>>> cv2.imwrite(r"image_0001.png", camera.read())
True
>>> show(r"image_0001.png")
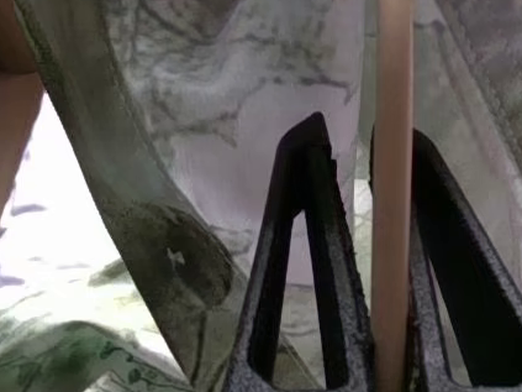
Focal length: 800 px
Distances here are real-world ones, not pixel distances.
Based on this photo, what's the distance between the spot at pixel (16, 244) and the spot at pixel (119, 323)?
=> Around 0.144 m.
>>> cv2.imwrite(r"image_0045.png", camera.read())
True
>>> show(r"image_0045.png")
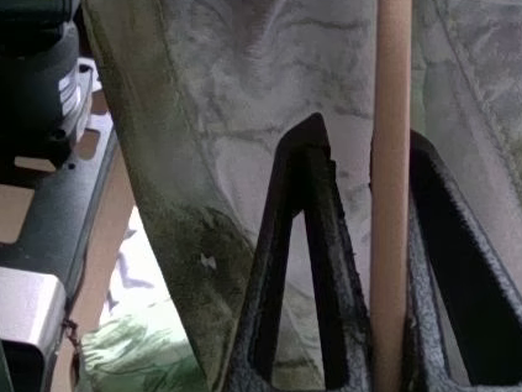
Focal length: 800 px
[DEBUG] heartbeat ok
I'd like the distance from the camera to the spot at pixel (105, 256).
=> Around 0.627 m.
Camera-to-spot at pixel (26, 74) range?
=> Around 0.587 m.
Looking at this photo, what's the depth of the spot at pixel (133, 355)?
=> Around 0.483 m.
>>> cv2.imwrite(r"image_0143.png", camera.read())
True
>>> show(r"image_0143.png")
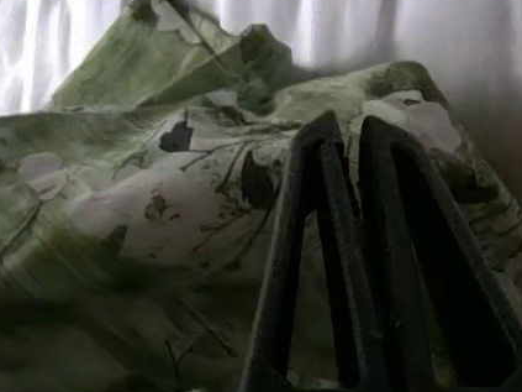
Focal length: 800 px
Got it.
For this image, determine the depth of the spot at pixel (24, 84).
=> Around 0.625 m.
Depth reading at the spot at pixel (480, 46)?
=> Around 0.373 m.
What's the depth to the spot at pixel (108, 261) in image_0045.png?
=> Around 0.621 m.
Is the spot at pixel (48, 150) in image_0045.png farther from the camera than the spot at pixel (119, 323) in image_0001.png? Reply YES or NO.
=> YES.
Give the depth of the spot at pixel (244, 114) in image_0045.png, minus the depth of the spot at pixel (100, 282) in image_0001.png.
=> -0.378 m.
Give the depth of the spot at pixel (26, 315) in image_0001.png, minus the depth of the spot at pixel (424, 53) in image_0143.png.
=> 0.101 m.
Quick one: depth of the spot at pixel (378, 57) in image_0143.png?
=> Around 0.409 m.
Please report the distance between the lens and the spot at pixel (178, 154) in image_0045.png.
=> Around 0.154 m.
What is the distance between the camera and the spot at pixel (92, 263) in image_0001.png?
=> Around 0.541 m.
